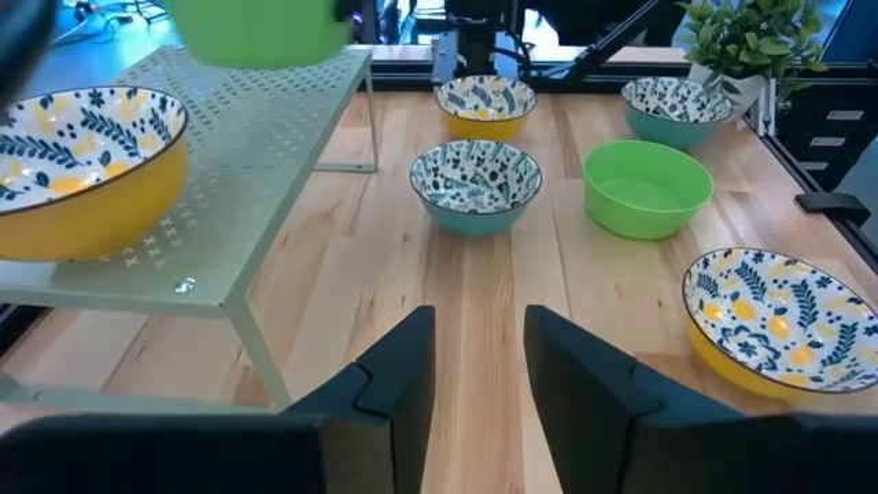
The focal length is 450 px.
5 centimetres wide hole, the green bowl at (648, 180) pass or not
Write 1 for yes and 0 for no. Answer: 0
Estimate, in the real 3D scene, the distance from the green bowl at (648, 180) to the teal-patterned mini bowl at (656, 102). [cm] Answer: 15.2
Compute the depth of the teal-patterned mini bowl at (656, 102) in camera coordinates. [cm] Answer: 56.0
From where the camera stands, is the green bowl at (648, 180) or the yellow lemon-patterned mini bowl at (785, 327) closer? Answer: yellow lemon-patterned mini bowl
